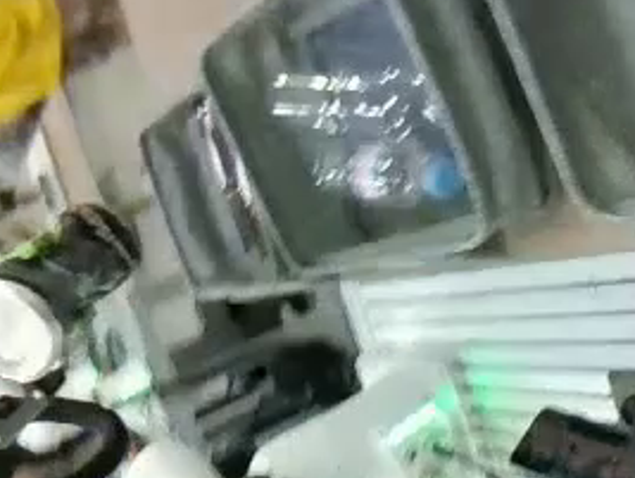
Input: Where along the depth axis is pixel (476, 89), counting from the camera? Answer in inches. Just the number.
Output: 20.9
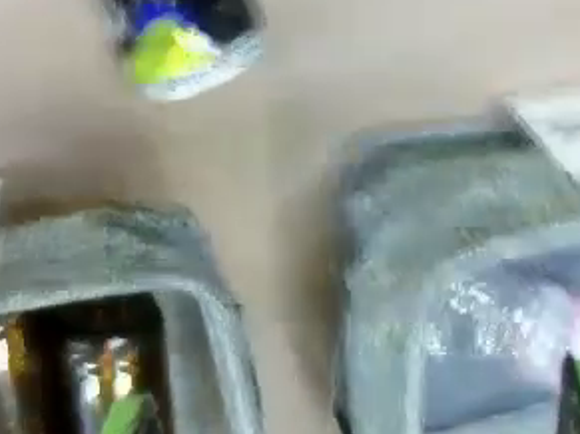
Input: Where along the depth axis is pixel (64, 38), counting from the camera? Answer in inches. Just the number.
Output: 12.1
